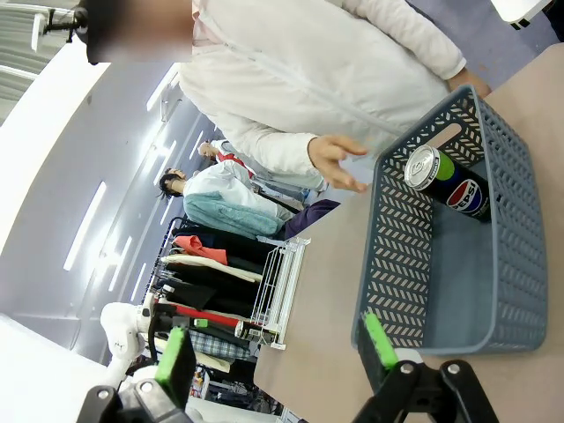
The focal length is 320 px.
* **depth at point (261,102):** 24.6 inches.
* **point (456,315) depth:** 15.8 inches.
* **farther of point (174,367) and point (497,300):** Point (497,300).
